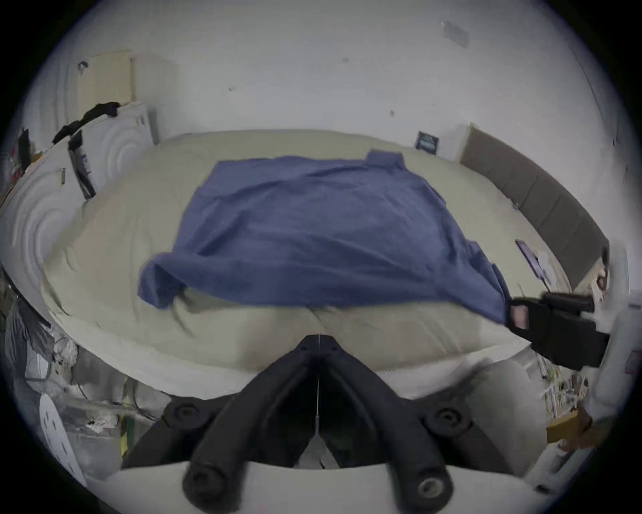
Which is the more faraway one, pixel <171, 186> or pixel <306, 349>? pixel <171, 186>
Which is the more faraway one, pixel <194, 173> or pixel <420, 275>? pixel <194, 173>
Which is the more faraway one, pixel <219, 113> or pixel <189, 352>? pixel <219, 113>
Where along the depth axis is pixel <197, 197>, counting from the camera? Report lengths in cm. 34.7 cm
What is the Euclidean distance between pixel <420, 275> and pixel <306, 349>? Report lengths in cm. 23.7 cm
